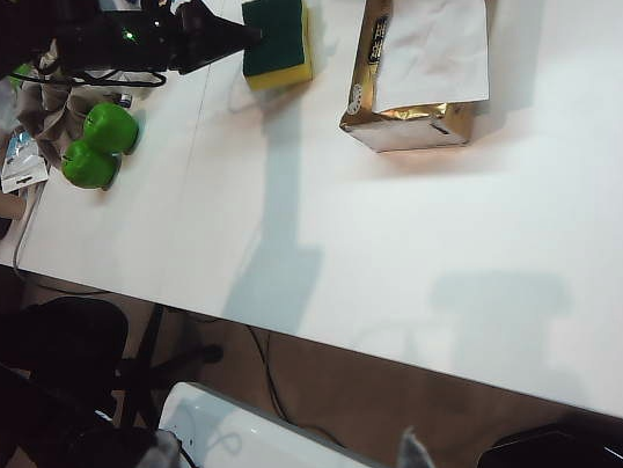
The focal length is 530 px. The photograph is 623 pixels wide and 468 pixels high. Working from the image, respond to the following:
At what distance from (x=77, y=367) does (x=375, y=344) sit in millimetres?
1645

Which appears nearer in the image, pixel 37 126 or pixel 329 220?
pixel 329 220

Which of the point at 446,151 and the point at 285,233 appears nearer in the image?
the point at 446,151

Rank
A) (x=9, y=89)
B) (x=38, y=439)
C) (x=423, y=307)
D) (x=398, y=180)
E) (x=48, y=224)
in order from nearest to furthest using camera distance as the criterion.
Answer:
(x=423, y=307) < (x=398, y=180) < (x=38, y=439) < (x=48, y=224) < (x=9, y=89)

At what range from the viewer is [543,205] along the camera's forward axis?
0.351m

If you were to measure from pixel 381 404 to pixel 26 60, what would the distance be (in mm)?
1132

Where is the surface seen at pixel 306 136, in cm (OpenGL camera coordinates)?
(-0.5, 10.5, -56.6)

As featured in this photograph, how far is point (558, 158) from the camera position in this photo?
0.351 metres

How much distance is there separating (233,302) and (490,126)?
338 mm

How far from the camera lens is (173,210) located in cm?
75.2

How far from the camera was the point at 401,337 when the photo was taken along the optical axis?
0.414m

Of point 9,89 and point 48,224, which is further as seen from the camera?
point 9,89

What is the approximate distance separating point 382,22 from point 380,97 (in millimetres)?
64

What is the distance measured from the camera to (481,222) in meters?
0.384

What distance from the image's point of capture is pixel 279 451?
48.6cm

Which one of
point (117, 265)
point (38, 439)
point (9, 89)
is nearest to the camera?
point (38, 439)

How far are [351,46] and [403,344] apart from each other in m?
0.311

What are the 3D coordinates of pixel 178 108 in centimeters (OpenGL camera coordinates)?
(-20.0, 19.0, -81.2)

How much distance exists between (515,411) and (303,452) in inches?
31.02

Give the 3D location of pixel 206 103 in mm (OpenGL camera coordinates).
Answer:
(-146, 183, -751)

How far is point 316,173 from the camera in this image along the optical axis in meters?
0.538

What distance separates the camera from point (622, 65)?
0.333m

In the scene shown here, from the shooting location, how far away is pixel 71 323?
1.869 metres
